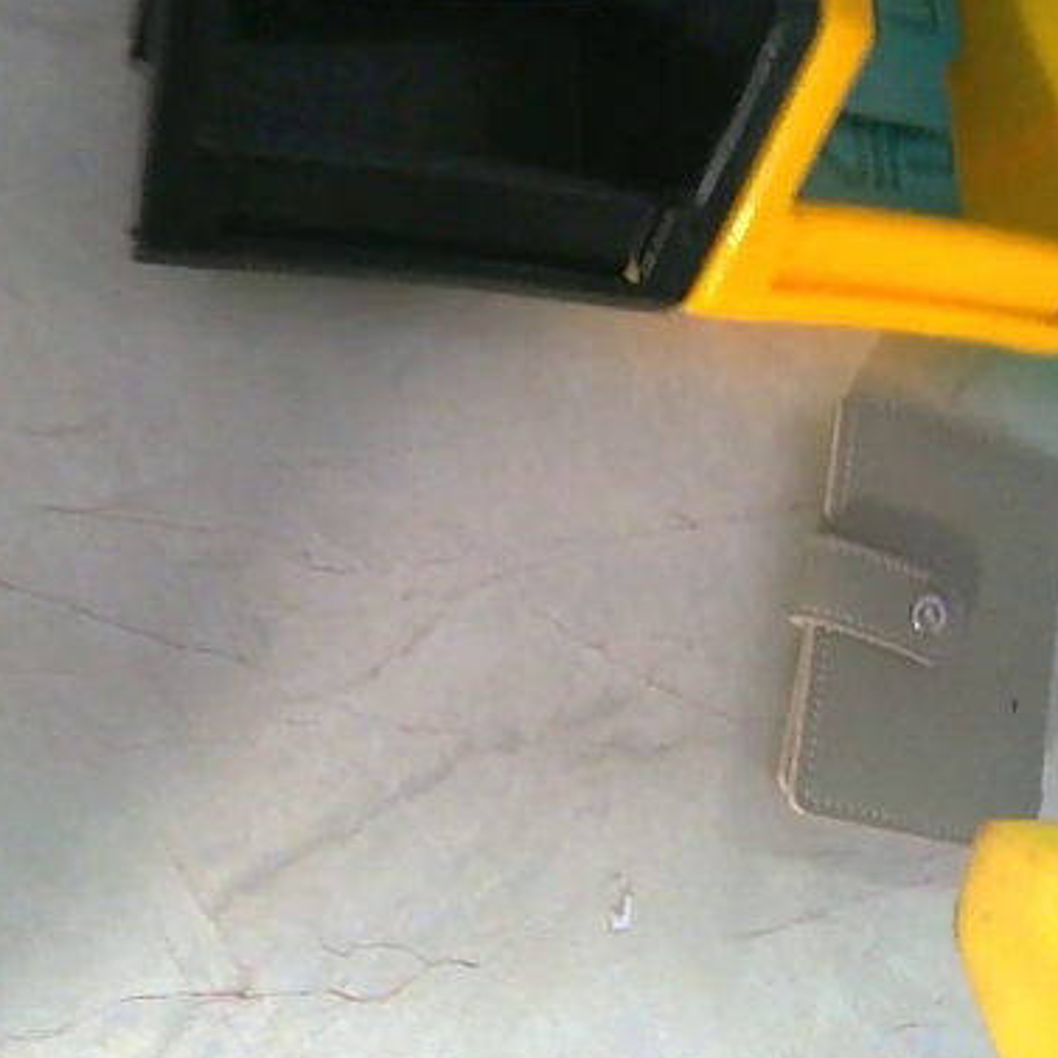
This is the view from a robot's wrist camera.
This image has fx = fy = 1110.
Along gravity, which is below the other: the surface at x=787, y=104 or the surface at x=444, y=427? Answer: It's the surface at x=444, y=427.
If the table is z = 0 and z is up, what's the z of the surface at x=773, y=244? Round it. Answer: Its height is 2 inches.
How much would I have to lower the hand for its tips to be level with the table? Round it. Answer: The tips are 6 inches up.
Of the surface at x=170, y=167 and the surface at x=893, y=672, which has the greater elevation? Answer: The surface at x=170, y=167 is higher.
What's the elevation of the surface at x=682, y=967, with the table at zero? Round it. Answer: Its height is 0 inches.
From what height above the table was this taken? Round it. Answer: It's 9 inches up.
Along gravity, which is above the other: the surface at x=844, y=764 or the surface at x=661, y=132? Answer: It's the surface at x=661, y=132.
